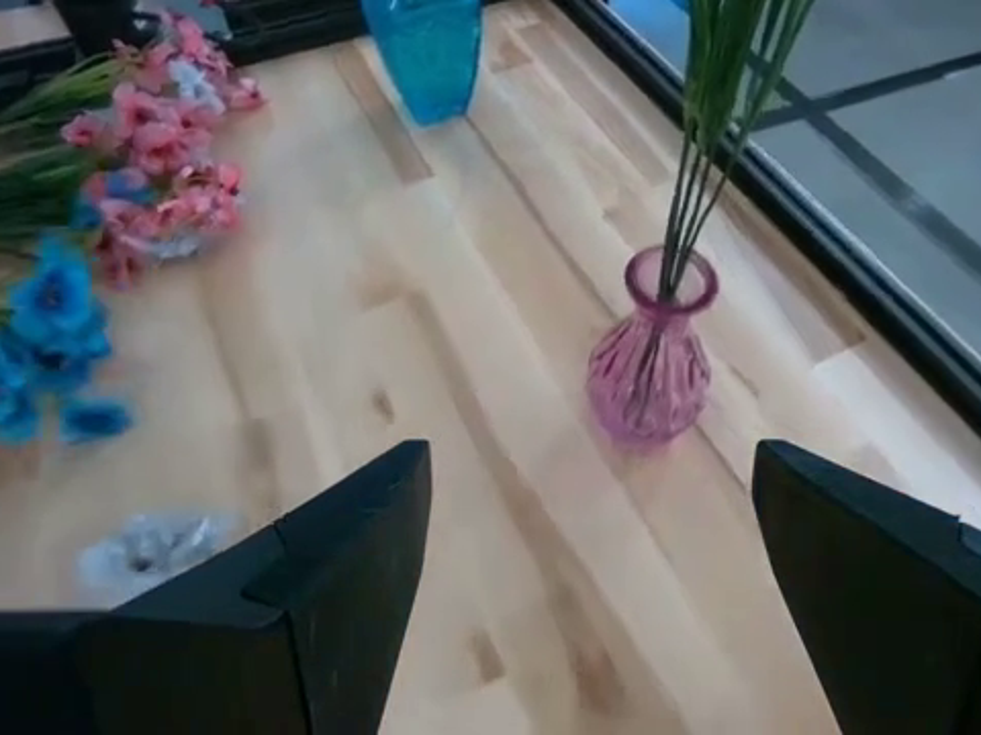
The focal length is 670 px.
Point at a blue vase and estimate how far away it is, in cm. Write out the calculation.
Pixel: (424, 50)
Opposite edges: (383, 63), (479, 63)
Size in the image = 479 - 383 = 96 px
Actual size: about 6.7 cm
Distance from the camera = focal length * actual size / size in the image = 670 * 6.7 / 96 = 46.8 cm
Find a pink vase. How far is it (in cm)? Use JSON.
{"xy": [650, 368], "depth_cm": 29.3}
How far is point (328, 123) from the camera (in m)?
0.502
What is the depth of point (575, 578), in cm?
30.5
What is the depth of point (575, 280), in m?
0.411
